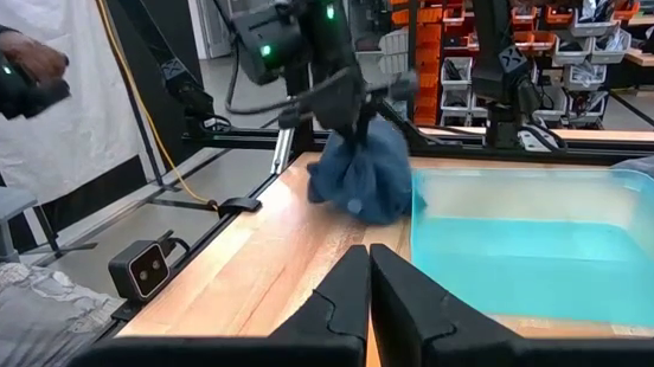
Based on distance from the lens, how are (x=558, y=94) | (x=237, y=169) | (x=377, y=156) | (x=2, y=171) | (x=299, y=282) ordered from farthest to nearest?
1. (x=237, y=169)
2. (x=558, y=94)
3. (x=2, y=171)
4. (x=377, y=156)
5. (x=299, y=282)

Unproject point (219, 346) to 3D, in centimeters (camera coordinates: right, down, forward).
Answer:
(-1.0, 1.5, 3.5)

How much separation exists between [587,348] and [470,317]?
0.099 feet

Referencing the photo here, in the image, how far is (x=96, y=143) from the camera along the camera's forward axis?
2.222 meters

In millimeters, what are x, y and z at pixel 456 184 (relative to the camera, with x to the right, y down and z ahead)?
(165, 1, 489)

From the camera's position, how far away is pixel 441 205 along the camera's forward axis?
0.499 m

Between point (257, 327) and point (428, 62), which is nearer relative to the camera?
point (257, 327)

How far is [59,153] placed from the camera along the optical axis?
6.669ft

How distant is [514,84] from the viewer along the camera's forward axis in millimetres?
589

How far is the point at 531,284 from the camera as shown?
12.43 inches

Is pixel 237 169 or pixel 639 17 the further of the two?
pixel 237 169

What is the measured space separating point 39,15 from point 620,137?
2.416m

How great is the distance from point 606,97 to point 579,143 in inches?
64.85

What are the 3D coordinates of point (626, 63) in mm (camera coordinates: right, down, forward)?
(1436, -577, 1845)

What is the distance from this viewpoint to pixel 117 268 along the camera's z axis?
36.1cm

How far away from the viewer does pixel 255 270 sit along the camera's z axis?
423 millimetres

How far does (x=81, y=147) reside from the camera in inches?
84.29

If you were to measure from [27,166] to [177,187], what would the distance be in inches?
33.14

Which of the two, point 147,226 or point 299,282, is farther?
point 147,226

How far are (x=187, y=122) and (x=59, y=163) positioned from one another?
167.6 centimetres

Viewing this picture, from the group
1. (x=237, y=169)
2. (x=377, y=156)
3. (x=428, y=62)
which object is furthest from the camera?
(x=237, y=169)

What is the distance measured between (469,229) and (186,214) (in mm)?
2038

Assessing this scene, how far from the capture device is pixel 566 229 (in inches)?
17.85
